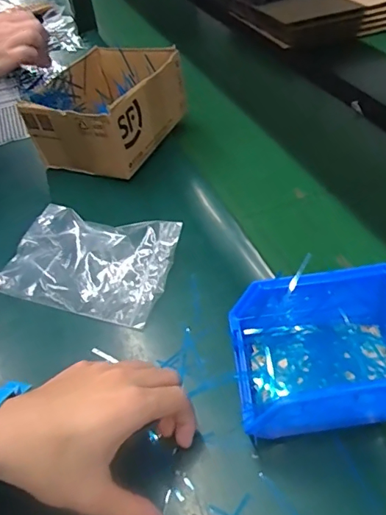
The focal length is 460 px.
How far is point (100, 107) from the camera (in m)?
0.627
